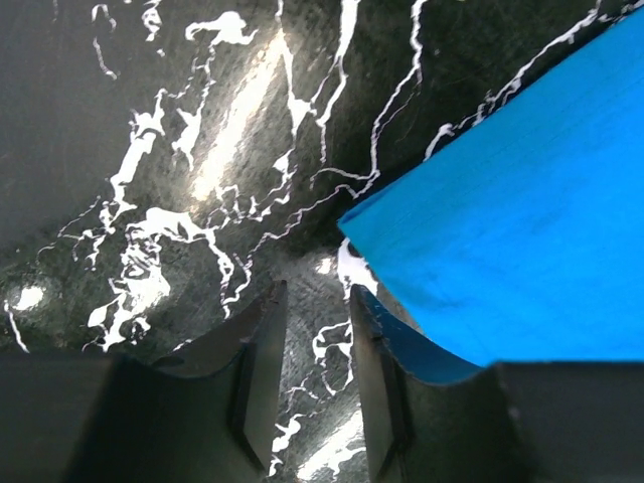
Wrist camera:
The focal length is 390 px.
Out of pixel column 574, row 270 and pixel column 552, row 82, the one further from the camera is pixel column 574, row 270.
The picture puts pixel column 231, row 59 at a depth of 13.3 cm.
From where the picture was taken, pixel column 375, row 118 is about 13.6 cm away.
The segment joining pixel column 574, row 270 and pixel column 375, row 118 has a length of 9.6 cm.
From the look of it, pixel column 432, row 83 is 13.0 cm from the camera.
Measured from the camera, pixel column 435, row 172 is 14.0 cm away.
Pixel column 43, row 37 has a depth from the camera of 13.5 cm.
